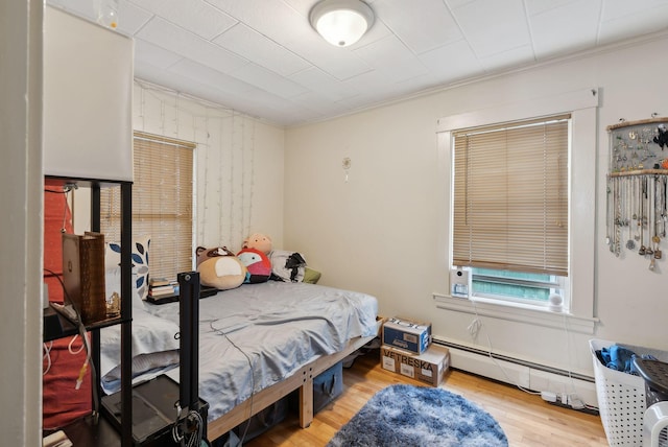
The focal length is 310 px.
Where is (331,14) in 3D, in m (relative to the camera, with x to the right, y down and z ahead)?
(-0.01, -1.11, 1.65)

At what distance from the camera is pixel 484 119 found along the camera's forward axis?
8.00 feet

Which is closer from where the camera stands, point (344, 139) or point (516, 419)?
point (516, 419)

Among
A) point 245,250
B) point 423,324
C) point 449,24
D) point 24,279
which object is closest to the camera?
point 24,279

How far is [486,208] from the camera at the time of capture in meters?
2.49

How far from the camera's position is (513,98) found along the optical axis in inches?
92.3

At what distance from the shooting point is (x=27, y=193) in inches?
12.2

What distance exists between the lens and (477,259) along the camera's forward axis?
2531mm

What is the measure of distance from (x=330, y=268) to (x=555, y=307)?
2030 millimetres

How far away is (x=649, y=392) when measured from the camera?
141cm

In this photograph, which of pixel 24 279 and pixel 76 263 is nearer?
pixel 24 279

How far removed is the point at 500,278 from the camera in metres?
2.52

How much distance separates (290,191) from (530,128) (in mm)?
2517

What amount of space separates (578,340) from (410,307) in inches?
47.6

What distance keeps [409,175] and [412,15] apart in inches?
53.3

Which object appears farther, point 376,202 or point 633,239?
point 376,202

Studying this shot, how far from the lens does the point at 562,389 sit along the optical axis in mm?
2129

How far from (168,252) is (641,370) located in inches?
129

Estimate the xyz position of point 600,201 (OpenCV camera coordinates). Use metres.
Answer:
(1.75, -0.15, 2.04)

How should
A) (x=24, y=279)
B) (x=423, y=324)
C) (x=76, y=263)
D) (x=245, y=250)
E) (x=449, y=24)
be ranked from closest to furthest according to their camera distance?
(x=24, y=279) < (x=76, y=263) < (x=449, y=24) < (x=423, y=324) < (x=245, y=250)

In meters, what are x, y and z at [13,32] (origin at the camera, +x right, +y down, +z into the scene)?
(-0.30, -0.18, 0.29)

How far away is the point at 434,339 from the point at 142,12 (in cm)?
305

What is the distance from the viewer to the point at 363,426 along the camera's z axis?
1.88 m
